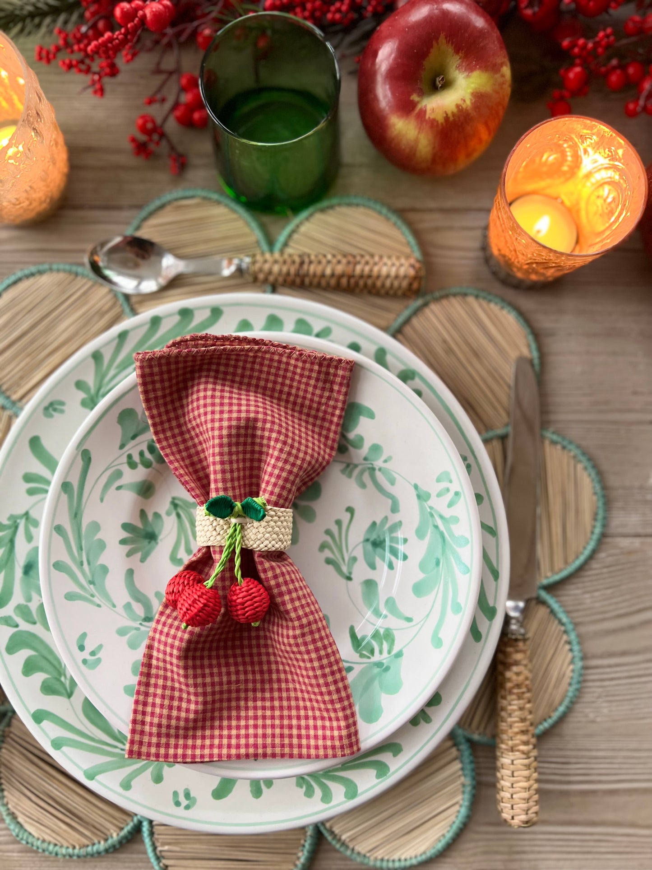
Hey, how wide's the green drinking glass? (in centimeters) Tell me briefly. Answer: About 6.4 cm, judging by the image.
Report the longest visible dimension of the silver knife. (in centimeters) Tell me briefly. Answer: Around 23.2 cm long.
Using depth, how far is the silver spoon at (274, 270) from the silver knife at (520, 593)? (in centimeters) Tell me briefly. Answer: Around 20.7 cm.
Can you estimate how wide the white salad plate at (335, 548) actually is? (in centimeters) Tell me briefly. Answer: Close to 20.9 cm.
